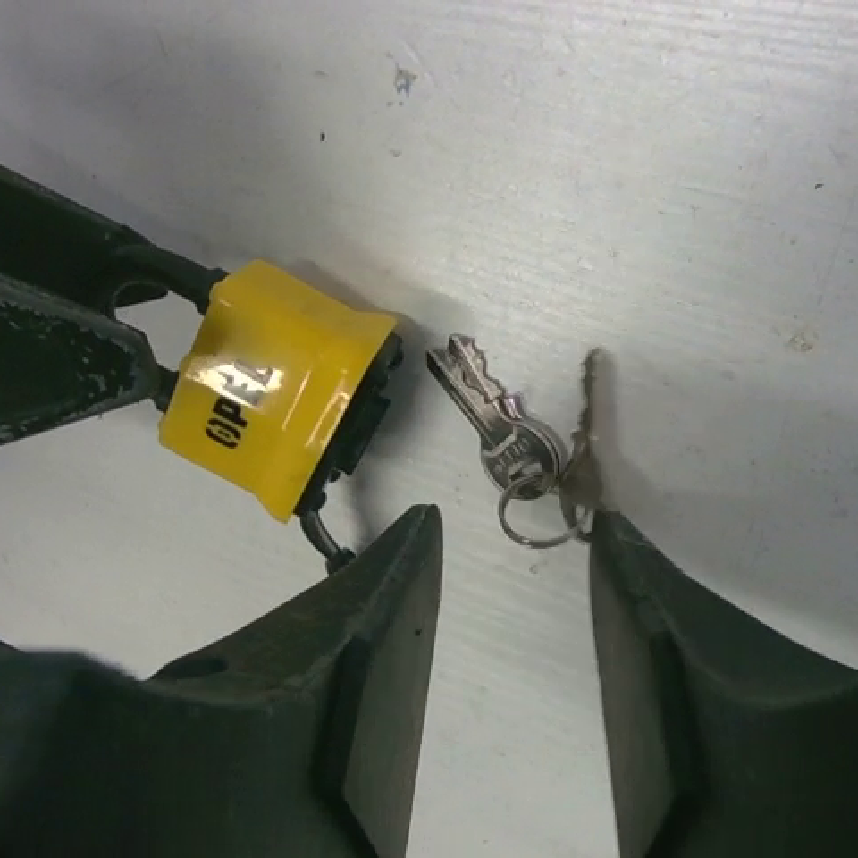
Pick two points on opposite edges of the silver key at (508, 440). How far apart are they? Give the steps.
Physical size: about 4.1 cm
Edges: (429, 351), (551, 489)
Apparent size = sqrt((551 - 429)^2 + (489 - 351)^2) = 184 px
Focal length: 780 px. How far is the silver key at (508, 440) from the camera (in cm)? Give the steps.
Depth = focal length * physical size / apparent size = 780 * 4.1 / 184 = 17.4 cm
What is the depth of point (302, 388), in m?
0.156
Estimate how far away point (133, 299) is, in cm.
17.3
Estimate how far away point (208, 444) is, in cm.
16.4
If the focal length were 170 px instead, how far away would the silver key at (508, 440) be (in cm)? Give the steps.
Depth = focal length * physical size / apparent size = 170 * 4.1 / 184 = 3.8 cm
